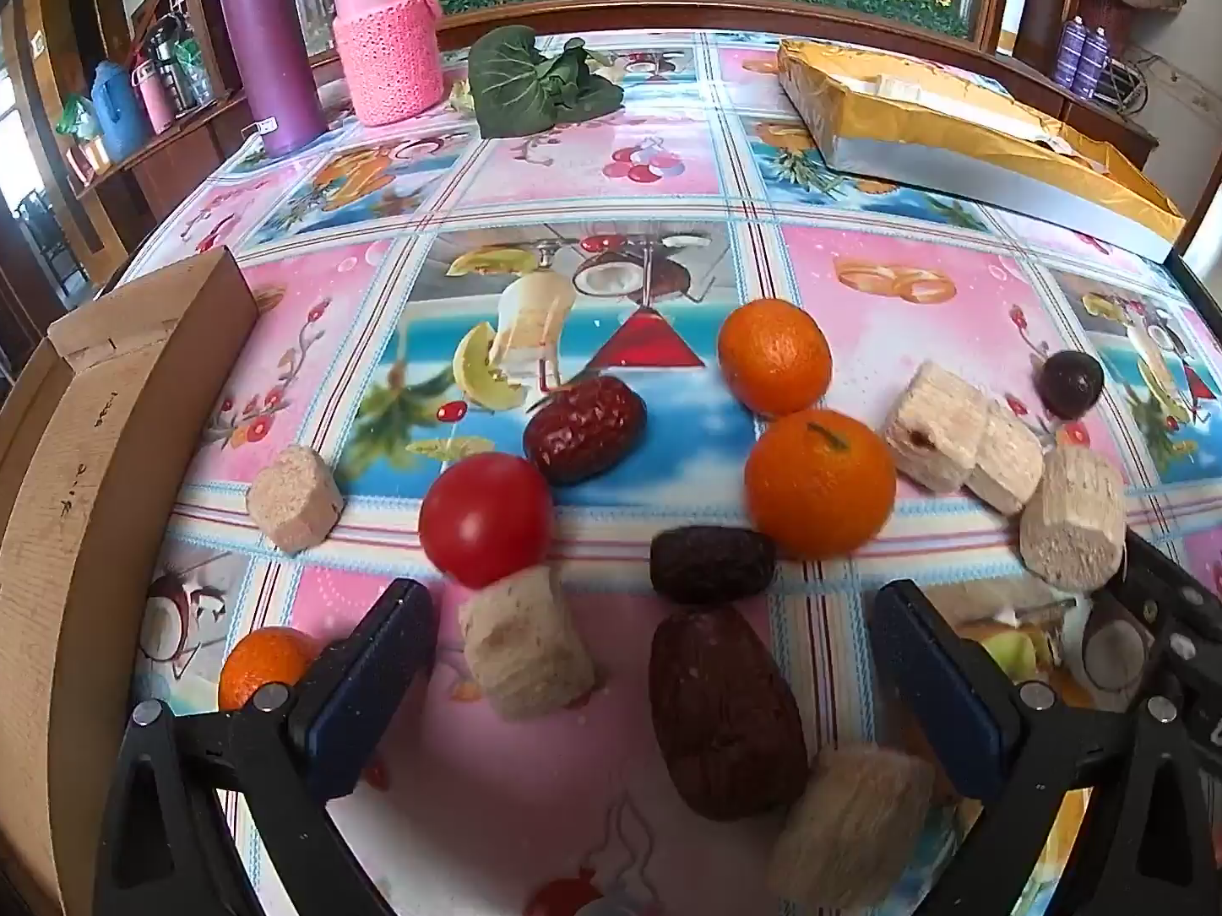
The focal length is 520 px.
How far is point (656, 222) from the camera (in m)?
0.202
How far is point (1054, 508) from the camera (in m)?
0.100
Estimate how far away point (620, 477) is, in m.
0.133
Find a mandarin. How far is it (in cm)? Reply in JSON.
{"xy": [818, 470], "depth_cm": 10.3}
